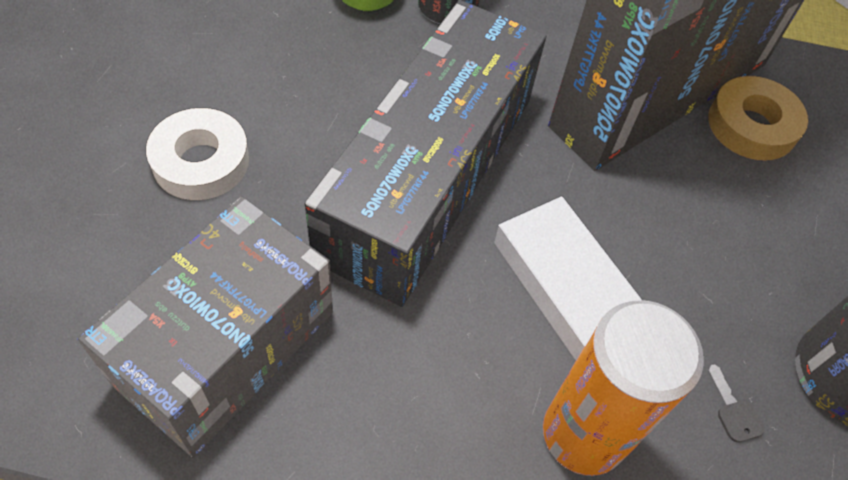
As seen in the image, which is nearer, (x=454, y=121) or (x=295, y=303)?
(x=295, y=303)

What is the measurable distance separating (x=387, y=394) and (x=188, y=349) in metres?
0.130

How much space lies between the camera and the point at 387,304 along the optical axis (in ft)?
1.709

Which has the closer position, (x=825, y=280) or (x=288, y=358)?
(x=288, y=358)

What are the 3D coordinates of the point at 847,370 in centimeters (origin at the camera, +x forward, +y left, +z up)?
(46.0, -25.2, -7.8)

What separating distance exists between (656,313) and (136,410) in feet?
1.022

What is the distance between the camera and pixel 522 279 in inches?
20.98

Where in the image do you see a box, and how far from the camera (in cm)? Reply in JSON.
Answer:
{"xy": [563, 270], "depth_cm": 51.5}

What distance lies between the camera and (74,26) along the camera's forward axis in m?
0.638

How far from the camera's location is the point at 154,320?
0.428 meters

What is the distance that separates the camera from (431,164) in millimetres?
495

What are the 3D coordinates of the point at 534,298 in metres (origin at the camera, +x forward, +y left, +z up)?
(0.527, -0.075, -0.040)

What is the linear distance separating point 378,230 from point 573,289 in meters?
0.138

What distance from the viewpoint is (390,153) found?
497mm

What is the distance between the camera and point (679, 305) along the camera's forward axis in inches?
21.08

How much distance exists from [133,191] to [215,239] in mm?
134

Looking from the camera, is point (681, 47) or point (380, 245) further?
point (681, 47)

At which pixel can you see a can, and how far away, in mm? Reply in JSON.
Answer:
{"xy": [622, 386], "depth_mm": 360}

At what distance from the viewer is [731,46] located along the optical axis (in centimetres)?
57.9
